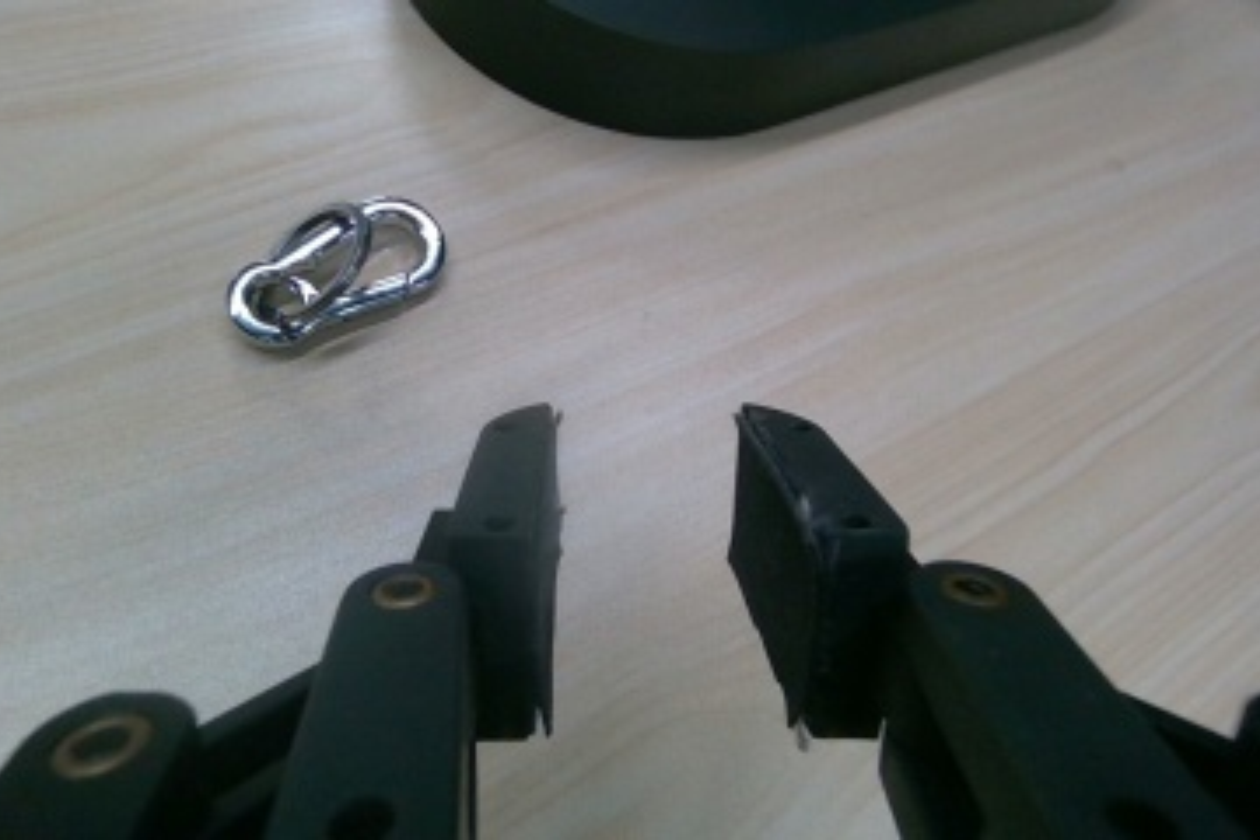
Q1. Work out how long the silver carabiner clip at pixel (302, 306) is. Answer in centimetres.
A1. Approximately 4.7 cm

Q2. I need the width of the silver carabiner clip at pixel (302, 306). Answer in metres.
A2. Approximately 0.027 m

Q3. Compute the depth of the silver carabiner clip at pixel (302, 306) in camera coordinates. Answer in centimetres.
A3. Approximately 15.9 cm

